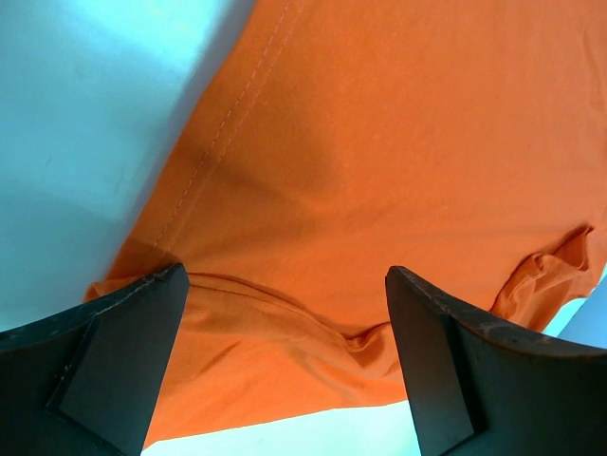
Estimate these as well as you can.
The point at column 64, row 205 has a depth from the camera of 11.7 centimeters.
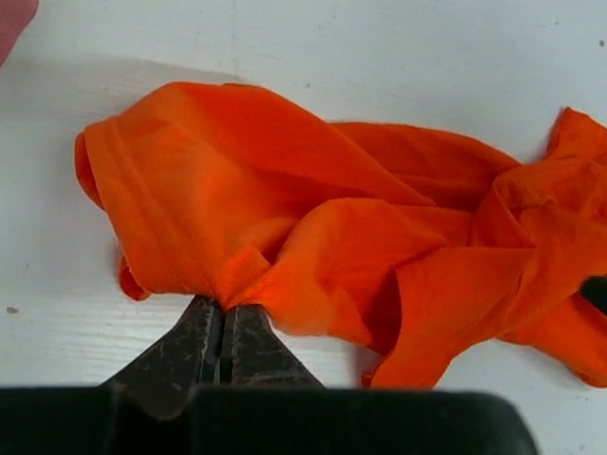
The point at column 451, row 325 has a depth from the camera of 40.1 centimeters.
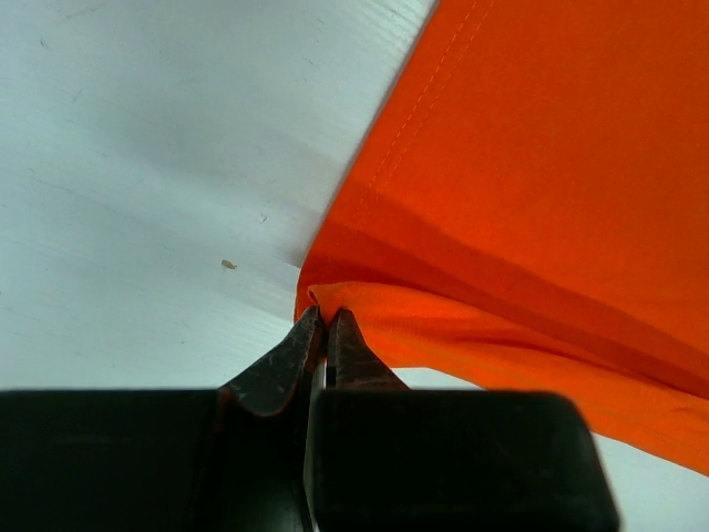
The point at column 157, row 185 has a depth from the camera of 18.2 centimeters.
